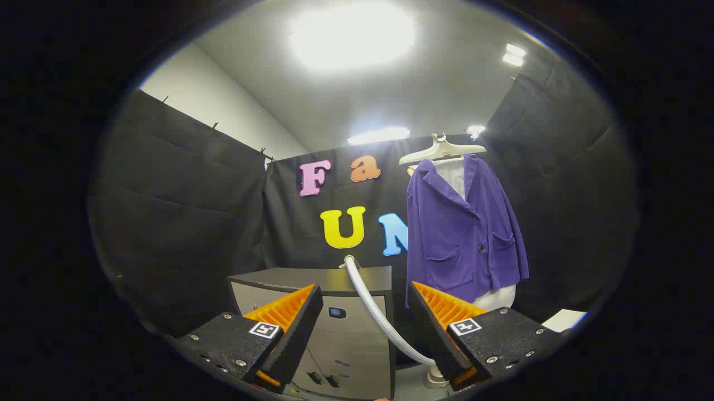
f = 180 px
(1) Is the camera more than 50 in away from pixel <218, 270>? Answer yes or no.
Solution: No.
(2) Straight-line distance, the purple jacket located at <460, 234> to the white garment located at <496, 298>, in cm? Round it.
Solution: 30 cm.
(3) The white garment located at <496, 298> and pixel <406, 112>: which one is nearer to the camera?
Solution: The white garment located at <496, 298>.
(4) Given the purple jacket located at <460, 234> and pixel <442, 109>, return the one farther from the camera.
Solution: Pixel <442, 109>.
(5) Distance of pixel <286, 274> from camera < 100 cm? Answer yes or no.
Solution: Yes.
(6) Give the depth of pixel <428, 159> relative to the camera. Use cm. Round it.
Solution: 67 cm.
